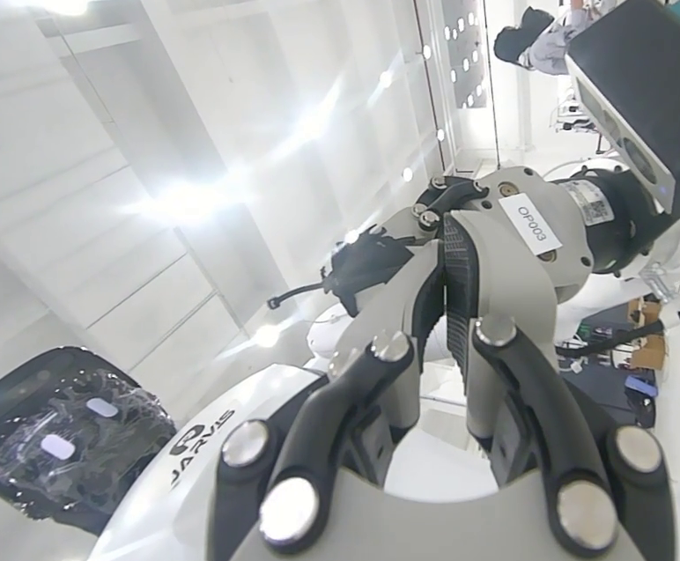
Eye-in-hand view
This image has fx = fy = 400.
I want to know how far point (678, 262) is from the camera. Use m.
~0.18 m
Checking: how far is point (604, 375) from my camera right now in m?
~3.81 m
depth from camera for point (484, 77)
Use m.
~5.66 m
How far is point (282, 392) located from point (604, 375) in m?
~4.53 m
Determine whether point (268, 223) is located at a distance greater than 7 m from the camera. Write 1 for yes and 0 for no.
0
